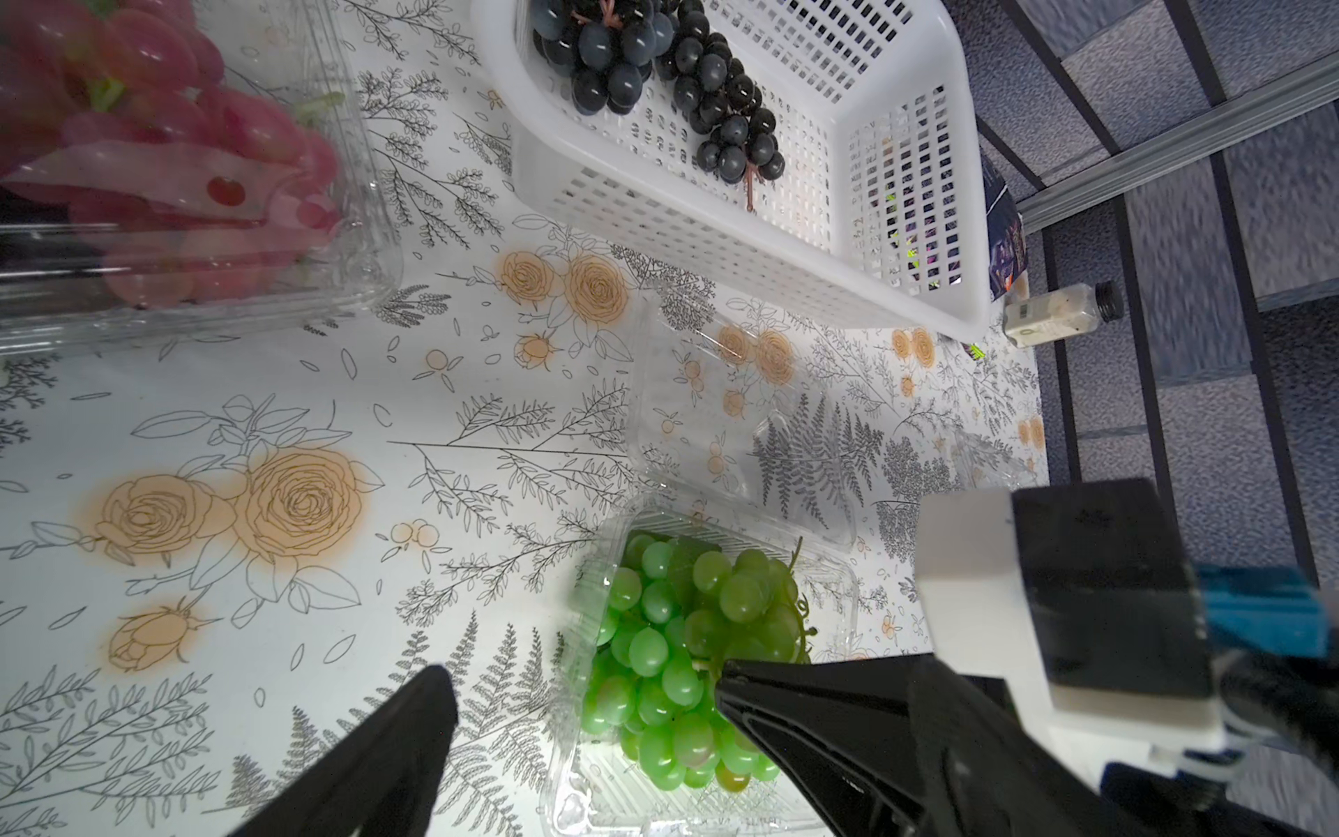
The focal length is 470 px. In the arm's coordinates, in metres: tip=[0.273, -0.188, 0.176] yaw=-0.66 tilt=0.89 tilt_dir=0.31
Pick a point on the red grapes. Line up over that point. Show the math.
Red grapes: at (166, 182)
Spot straight below the gripper: (485, 595)
Error right in the picture ≈ -0.112 m
Error up in the picture ≈ 0.117 m
Picture right, in the arm's axes = (cos(yaw), sin(yaw)) = (cos(-0.66), sin(-0.66)) = (0.790, -0.613)
Picture up, in the arm's axes = (-sin(yaw), cos(yaw)) = (0.613, 0.790)
Move = error right × picture right + error up × picture up = -0.112 × (0.790, -0.613) + 0.117 × (0.613, 0.790) = (-0.017, 0.161) m
Target = tip + move = (0.273, -0.188) + (-0.017, 0.161) = (0.256, -0.027) m
Length of the move = √((-0.017)² + 0.161²) = 0.162 m
Already lined up (within 0.02 m)? 0.162 ≥ 0.02, so no
